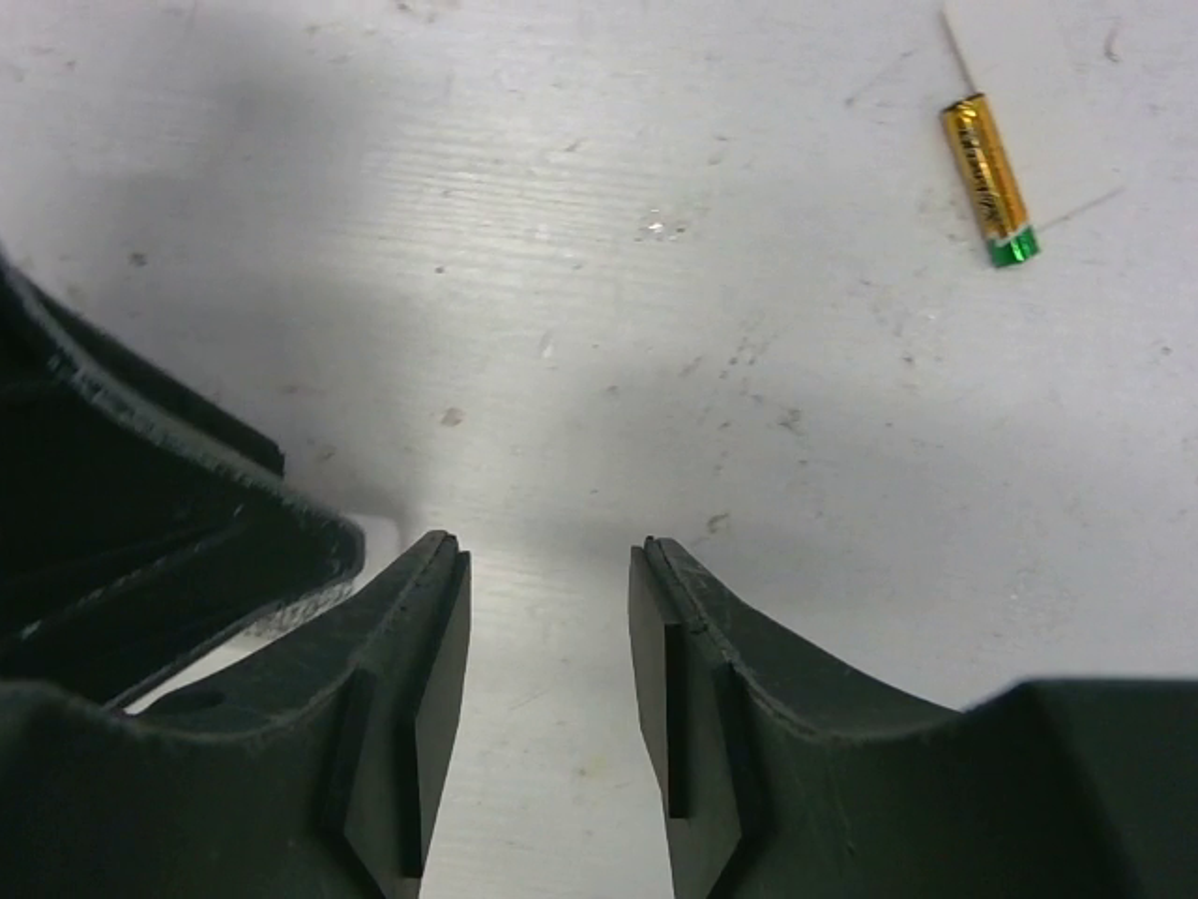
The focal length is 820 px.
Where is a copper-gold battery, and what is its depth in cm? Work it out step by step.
Position in the image: (968, 117)
Endpoints: (961, 101), (1018, 262)
Apparent size = √((1018 - 961)² + (262 - 101)²) = 171 px
Real size ≈ 4.2 cm
Distance from the camera = focal length × real size / apparent size = 820 × 4.2 / 171 = 20.1 cm
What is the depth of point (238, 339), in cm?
21.9
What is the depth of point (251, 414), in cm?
22.2
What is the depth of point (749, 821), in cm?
6.6
